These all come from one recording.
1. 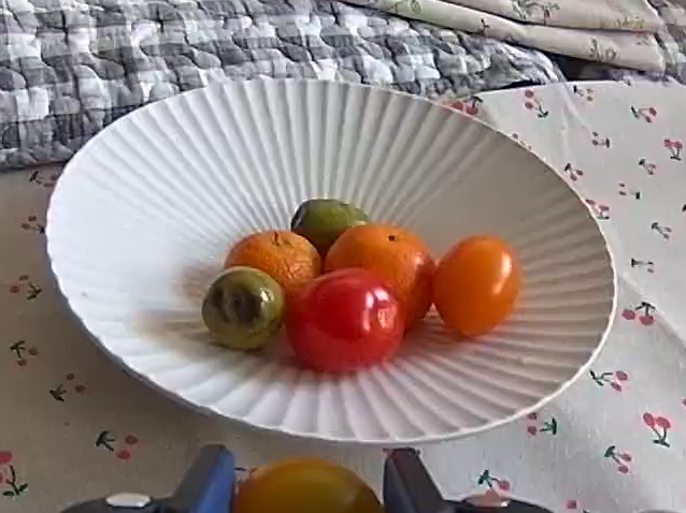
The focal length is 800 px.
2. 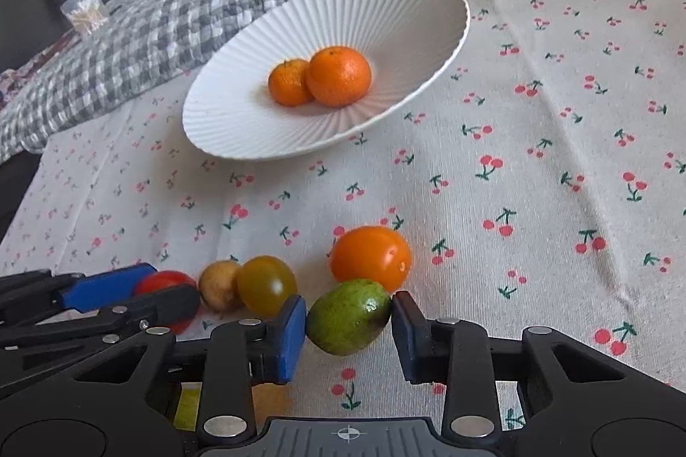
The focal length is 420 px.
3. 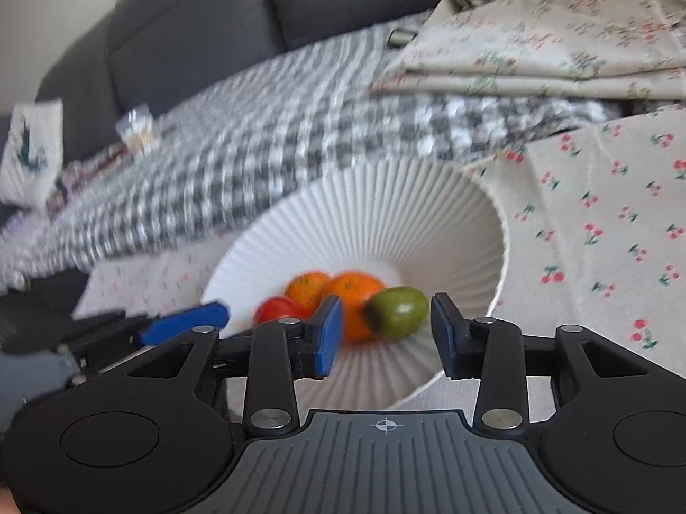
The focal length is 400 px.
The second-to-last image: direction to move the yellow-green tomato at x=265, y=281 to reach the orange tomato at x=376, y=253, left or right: right
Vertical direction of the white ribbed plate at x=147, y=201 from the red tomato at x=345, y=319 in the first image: up
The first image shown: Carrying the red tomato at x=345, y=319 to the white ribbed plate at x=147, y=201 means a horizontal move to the left in the frame.
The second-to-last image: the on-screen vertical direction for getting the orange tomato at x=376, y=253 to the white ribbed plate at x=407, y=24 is up
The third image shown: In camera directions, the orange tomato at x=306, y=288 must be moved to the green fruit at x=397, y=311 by 2.2 inches right, 0.1 inches down and 1.8 inches back.
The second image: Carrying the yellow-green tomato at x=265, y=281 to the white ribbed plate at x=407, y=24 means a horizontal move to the right in the frame.
